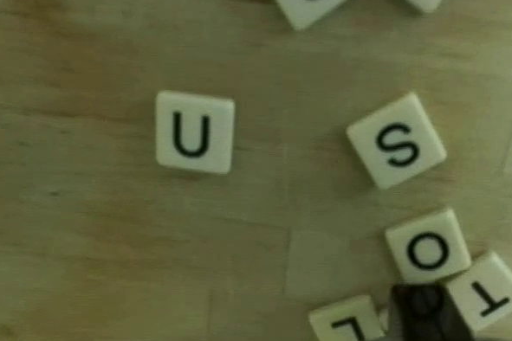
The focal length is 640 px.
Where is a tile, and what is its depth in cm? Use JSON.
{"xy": [394, 136], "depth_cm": 15.4}
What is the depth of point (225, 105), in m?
0.153
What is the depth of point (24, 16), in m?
0.149
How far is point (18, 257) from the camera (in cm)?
18.3
